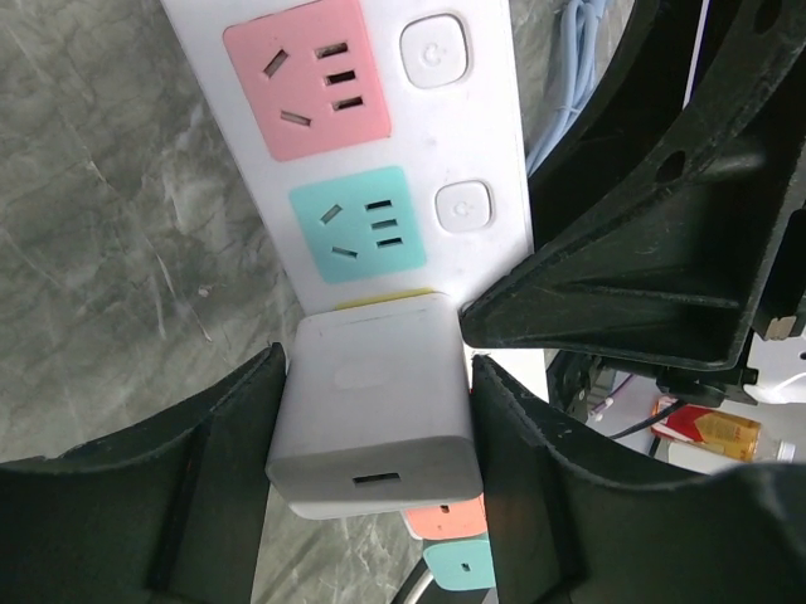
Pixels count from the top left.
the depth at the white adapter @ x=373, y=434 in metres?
roughly 0.117 m
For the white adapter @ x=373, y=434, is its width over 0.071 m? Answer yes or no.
no
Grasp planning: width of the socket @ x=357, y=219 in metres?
roughly 0.032 m
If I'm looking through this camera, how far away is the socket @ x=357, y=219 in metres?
roughly 0.138 m
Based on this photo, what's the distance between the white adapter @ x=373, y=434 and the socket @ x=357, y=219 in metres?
roughly 0.059 m
